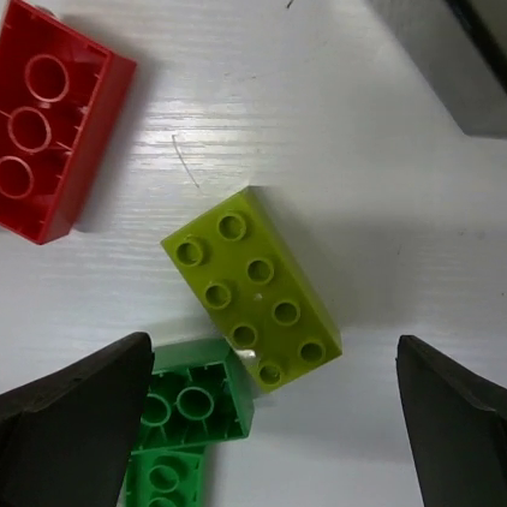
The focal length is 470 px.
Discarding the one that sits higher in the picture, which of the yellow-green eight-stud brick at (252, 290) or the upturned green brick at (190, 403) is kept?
the upturned green brick
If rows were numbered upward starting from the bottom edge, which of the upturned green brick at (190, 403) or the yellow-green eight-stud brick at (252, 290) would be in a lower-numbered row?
the upturned green brick
